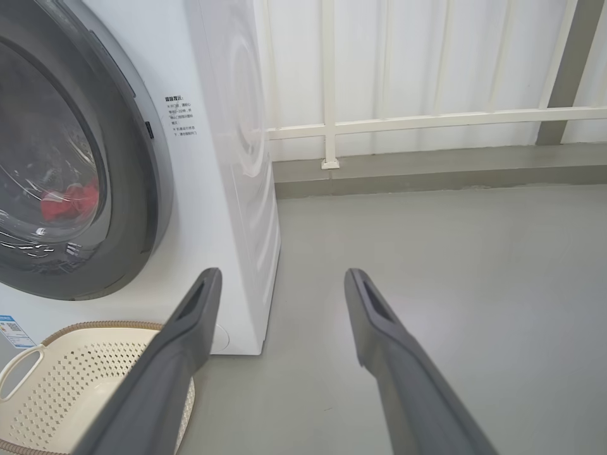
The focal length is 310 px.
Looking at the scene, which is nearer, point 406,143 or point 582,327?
point 582,327

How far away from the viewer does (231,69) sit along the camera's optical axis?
45.8 centimetres

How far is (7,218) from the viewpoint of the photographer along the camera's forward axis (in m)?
0.47

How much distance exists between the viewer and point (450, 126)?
3.859ft

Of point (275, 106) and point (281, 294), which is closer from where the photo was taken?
point (281, 294)

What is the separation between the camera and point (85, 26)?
11.41 inches

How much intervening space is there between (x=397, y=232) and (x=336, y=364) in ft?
1.63

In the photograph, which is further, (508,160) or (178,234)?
(508,160)

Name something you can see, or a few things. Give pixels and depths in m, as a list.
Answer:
- white railing [437, 117]: 1.156 m

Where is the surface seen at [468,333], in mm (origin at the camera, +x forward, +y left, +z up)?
(643, -327, -211)

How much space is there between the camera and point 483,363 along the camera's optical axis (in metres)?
0.58

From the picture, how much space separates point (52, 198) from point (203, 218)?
0.31 meters

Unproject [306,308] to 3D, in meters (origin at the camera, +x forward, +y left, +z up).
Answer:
(0.728, -0.007, -0.189)

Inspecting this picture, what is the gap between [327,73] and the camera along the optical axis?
106.9 cm

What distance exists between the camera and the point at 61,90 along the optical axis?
0.33 metres

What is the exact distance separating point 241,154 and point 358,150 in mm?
914

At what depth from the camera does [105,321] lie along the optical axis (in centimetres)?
54.6

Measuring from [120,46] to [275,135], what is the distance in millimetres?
875
